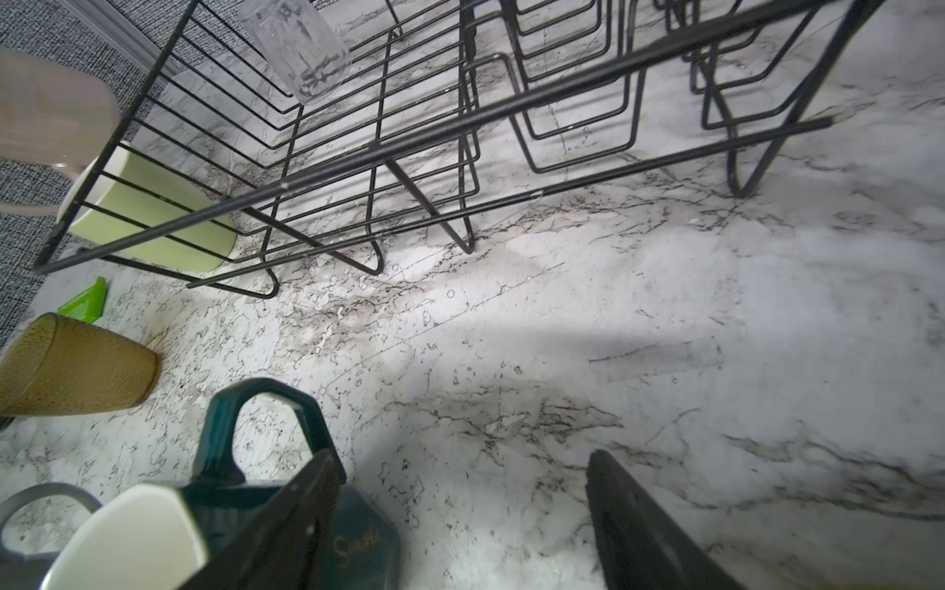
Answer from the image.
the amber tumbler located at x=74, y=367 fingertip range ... 13.1 in.
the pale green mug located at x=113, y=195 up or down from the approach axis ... Up.
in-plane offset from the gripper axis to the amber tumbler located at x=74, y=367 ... Left 11.5 in, then down 3.2 in.
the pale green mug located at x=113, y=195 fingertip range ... 12.8 in.
